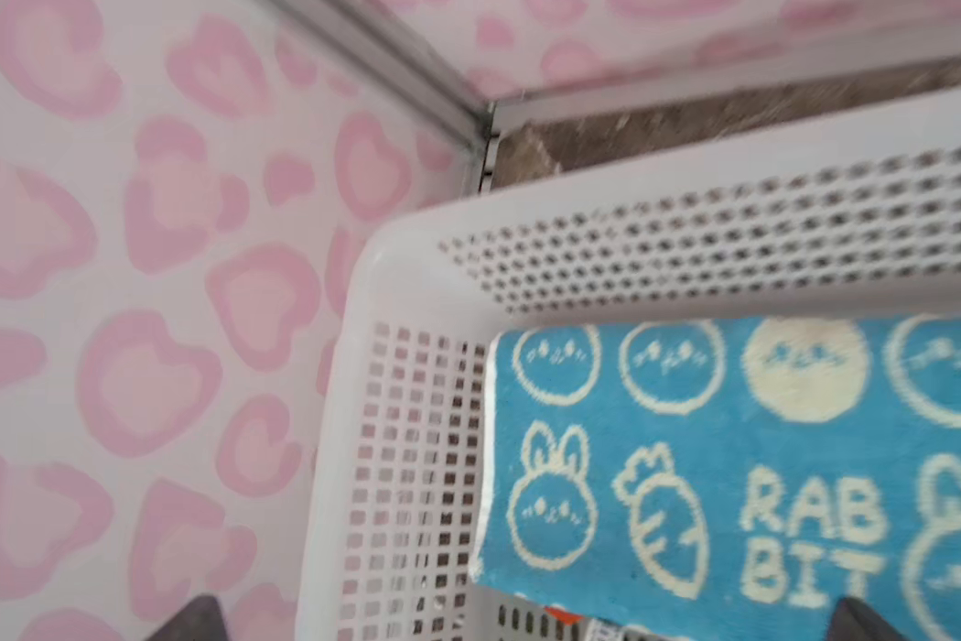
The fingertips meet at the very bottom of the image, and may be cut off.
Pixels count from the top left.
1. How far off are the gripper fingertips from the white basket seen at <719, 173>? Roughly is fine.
19 centimeters
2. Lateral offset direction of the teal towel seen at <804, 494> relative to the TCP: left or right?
right
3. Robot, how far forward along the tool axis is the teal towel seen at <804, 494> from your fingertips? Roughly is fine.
13 centimeters
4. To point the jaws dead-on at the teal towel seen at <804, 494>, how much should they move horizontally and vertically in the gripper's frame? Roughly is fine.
right 12 centimeters, down 10 centimeters
